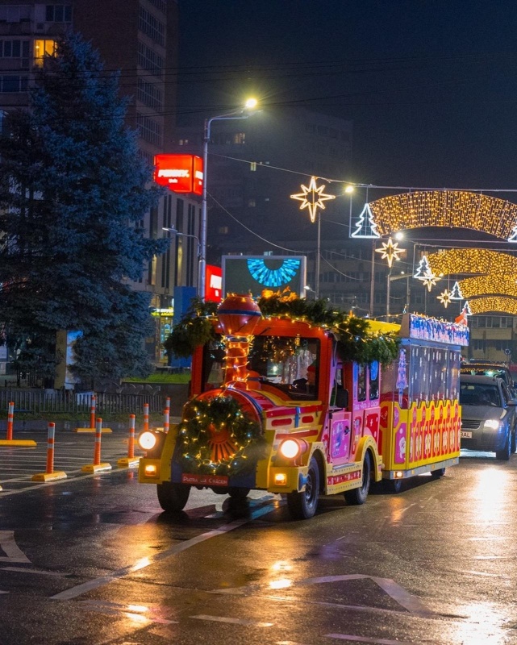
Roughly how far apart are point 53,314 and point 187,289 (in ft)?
55.0

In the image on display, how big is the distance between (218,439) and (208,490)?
141 inches

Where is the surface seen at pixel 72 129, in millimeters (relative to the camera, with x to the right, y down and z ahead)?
(-5763, -5975, 35344)

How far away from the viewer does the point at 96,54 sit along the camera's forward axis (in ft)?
122

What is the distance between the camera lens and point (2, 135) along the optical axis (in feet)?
119

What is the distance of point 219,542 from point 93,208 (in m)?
24.8

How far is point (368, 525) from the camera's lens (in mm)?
13117

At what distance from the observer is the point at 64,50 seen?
36.5 metres

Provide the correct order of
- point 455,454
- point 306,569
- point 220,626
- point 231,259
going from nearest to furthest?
point 220,626 → point 306,569 → point 455,454 → point 231,259

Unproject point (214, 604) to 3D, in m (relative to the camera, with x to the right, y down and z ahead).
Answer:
(-0.32, 2.05, 8.29)

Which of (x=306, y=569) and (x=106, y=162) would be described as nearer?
(x=306, y=569)

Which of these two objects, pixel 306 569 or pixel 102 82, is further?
pixel 102 82

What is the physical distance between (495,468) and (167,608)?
14.9m

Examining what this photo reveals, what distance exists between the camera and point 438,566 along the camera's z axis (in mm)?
10344

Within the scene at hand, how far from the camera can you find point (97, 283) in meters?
35.4

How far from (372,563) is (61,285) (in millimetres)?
25818

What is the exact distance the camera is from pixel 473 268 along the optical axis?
50594 mm

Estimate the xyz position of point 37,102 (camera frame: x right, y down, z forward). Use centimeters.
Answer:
(-685, -681, 3541)

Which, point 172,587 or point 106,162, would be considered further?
point 106,162

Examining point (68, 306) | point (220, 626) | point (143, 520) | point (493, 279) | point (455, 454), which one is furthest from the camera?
point (493, 279)

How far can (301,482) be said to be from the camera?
508 inches

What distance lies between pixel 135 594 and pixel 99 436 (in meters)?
10.9

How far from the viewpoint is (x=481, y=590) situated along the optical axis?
30.2 ft
